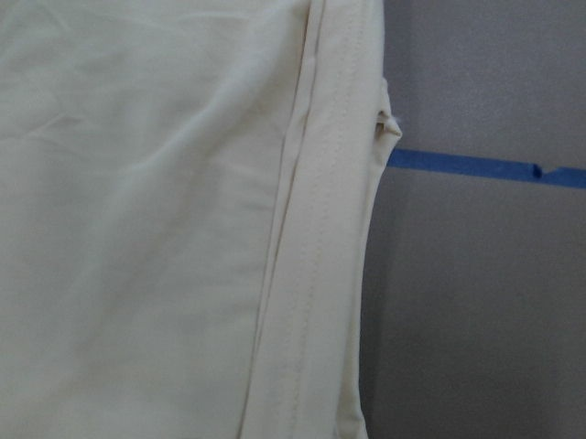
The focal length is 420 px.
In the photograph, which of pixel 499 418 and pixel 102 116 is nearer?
pixel 499 418

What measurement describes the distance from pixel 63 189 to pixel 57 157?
1.7cm

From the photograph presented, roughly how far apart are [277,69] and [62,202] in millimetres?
124

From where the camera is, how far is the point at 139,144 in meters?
0.208

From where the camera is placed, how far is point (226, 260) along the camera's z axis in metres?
0.194

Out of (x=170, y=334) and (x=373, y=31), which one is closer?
(x=170, y=334)

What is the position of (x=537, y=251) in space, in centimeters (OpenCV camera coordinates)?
(11.2, 1.5, 19.5)

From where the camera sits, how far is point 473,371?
184 millimetres

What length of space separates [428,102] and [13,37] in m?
0.235

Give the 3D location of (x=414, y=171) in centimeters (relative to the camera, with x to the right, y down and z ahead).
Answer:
(5.9, -2.3, 20.8)

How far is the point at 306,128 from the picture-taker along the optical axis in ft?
0.670

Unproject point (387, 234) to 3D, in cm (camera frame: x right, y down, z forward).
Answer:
(4.5, 0.8, 20.1)

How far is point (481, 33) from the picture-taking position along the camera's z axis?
225 mm

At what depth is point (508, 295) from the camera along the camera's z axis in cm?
19.1

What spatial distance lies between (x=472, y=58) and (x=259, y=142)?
0.121 metres

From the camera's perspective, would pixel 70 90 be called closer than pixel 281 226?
No

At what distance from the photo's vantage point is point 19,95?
0.728 feet

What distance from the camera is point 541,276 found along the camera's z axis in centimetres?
19.2

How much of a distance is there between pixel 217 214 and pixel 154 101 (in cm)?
7.0

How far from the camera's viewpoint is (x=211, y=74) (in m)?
0.220

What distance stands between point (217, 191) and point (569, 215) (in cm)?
16.7
